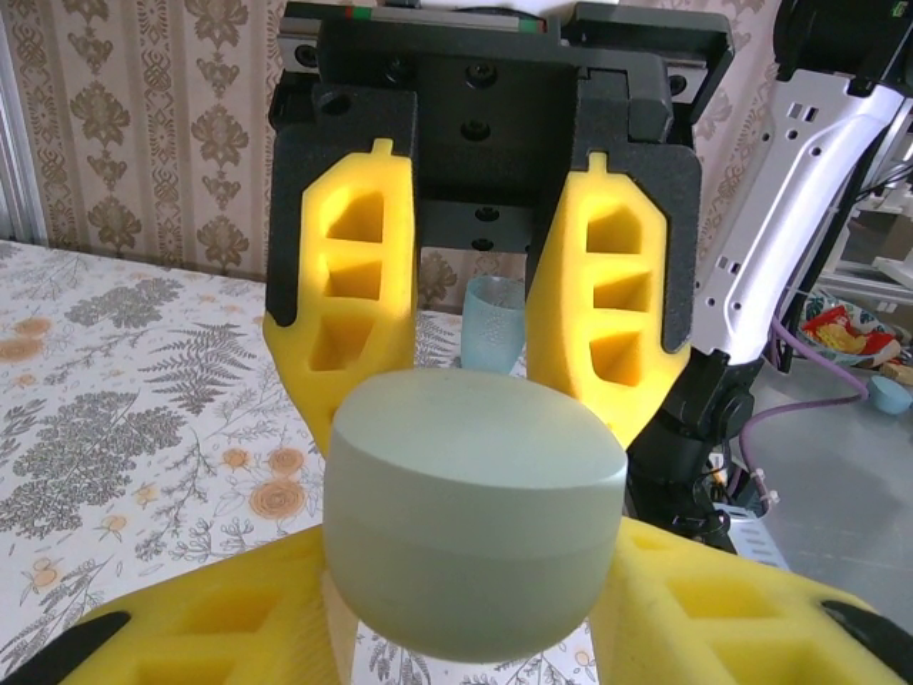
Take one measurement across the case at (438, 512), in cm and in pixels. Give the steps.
True size ≈ 3.7 cm
Endpoints: (324, 500), (617, 533)
Size in the image = √((617 − 324)² + (533 − 500)²) = 295 px
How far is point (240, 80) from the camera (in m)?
0.64
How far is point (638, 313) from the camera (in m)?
0.10
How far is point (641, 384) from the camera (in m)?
0.10
